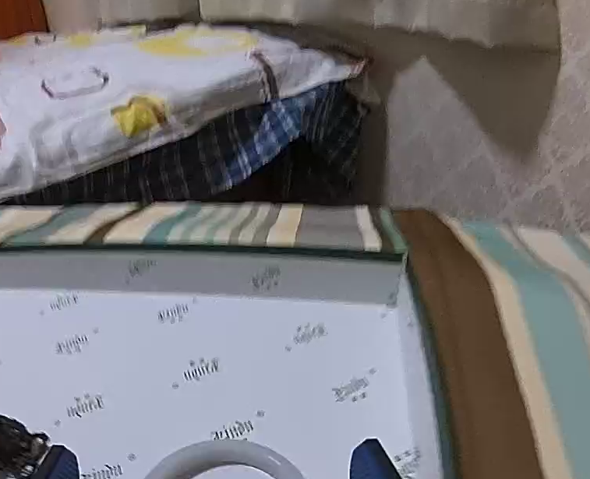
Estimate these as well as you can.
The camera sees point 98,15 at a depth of 143.0 centimeters.
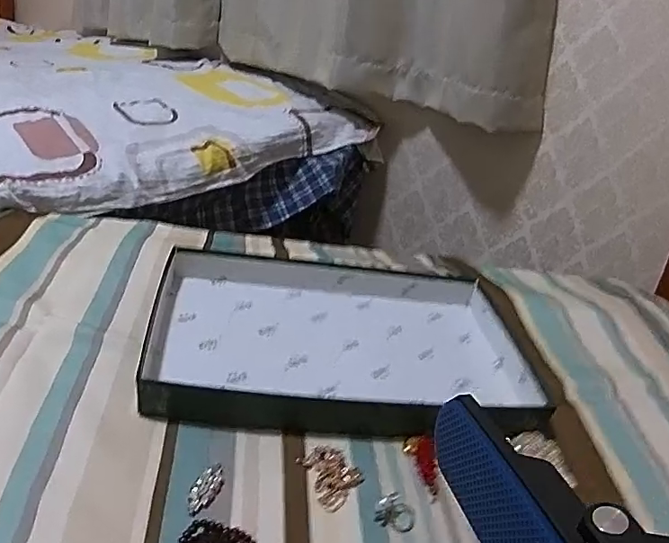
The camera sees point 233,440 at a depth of 37.3 centimeters.
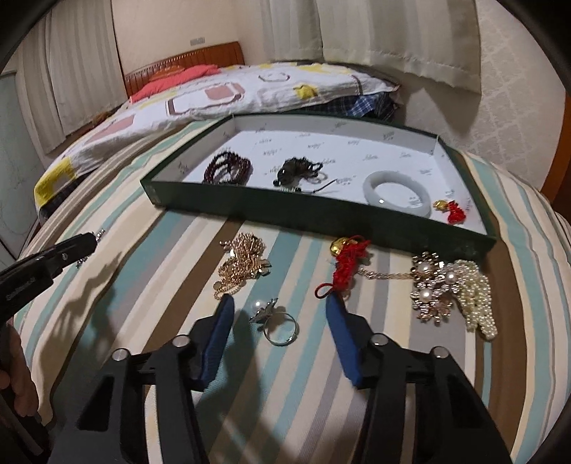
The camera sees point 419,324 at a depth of 10.9 centimeters.
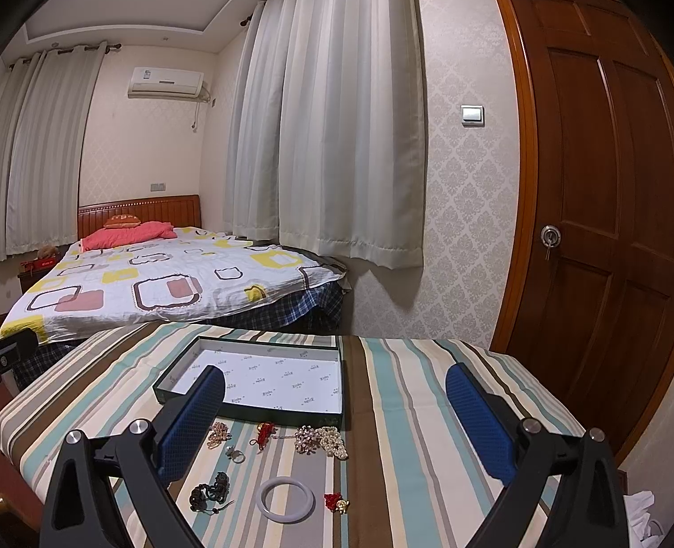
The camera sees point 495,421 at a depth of 6.9 centimeters.
